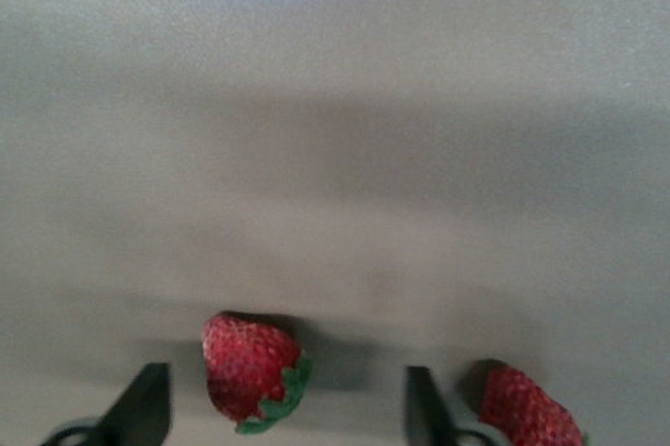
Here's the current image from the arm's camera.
The strawberry @ column 260, row 368 sits 2.3 cm from the gripper's fingertips.
